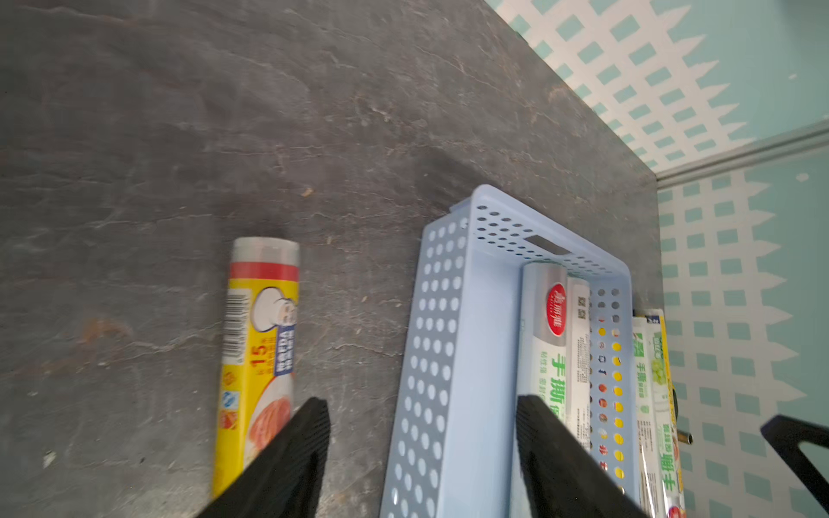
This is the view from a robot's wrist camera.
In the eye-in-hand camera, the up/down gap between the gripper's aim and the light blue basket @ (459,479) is 21.1 cm down.
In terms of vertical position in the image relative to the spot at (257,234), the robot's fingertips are further down.
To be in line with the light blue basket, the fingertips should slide 3.9 cm to the right.
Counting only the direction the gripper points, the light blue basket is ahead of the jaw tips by 8.9 cm.
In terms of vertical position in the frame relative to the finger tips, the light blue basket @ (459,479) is further down.
